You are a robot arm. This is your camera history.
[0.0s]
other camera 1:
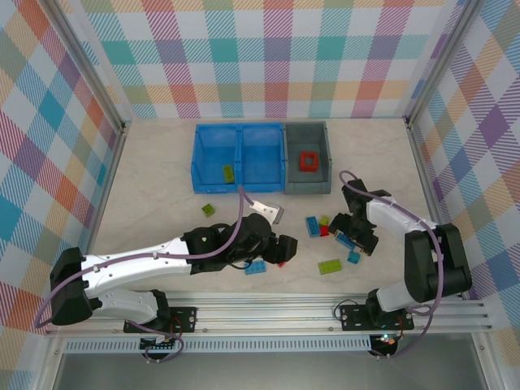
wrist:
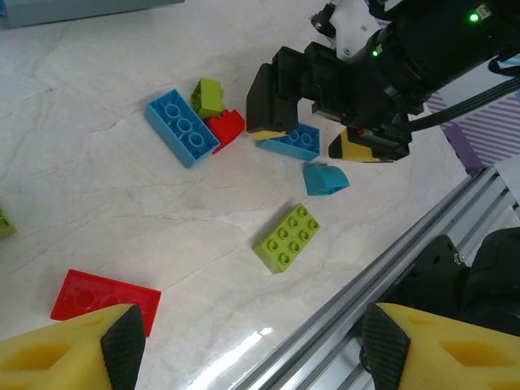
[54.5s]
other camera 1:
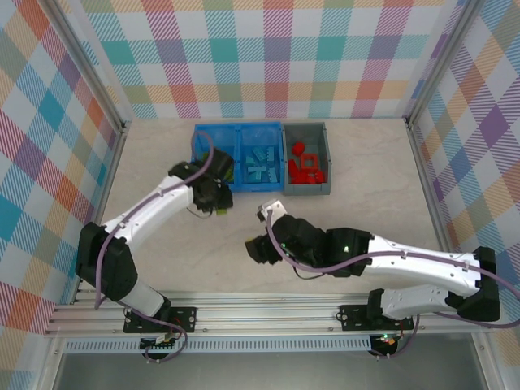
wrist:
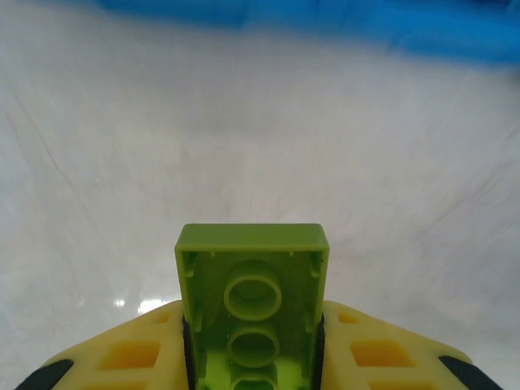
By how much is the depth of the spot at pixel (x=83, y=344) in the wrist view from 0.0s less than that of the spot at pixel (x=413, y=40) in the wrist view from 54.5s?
105 mm
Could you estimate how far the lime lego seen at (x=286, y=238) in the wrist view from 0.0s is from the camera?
305 mm
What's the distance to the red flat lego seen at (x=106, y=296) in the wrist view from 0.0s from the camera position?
223 mm
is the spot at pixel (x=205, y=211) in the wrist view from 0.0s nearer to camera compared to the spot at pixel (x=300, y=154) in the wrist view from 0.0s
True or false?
true
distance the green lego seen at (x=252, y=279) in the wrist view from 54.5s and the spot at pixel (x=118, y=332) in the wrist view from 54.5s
31 mm
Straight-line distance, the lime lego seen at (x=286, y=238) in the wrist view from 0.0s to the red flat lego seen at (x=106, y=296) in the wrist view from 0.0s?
154 mm
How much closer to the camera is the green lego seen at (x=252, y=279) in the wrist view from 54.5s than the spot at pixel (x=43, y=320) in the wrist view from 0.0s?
148 mm
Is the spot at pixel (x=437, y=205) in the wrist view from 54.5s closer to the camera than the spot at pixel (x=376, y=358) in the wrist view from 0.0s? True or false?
false
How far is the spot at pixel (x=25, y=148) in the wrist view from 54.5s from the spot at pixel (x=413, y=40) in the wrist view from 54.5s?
221 mm
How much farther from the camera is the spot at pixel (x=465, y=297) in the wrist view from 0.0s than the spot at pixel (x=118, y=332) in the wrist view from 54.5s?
222 mm
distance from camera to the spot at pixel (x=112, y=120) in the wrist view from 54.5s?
196 mm
